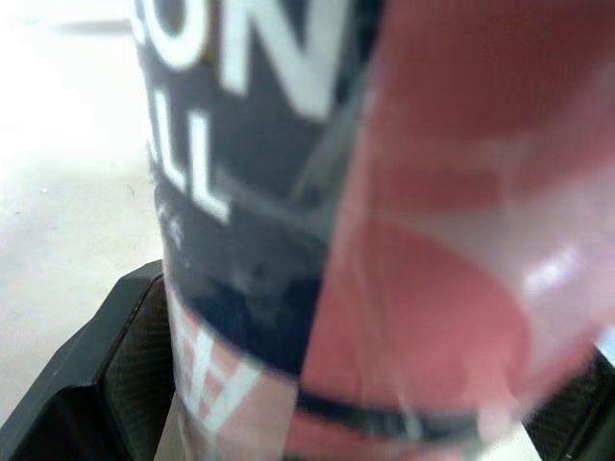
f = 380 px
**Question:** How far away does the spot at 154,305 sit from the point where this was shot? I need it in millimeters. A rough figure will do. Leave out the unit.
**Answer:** 70

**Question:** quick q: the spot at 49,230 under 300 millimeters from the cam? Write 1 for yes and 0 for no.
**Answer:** 1

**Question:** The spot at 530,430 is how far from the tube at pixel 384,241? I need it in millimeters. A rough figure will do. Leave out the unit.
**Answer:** 43

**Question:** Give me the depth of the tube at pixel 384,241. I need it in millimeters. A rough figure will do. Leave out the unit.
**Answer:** 55

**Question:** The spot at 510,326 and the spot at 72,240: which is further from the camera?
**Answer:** spot at 72,240

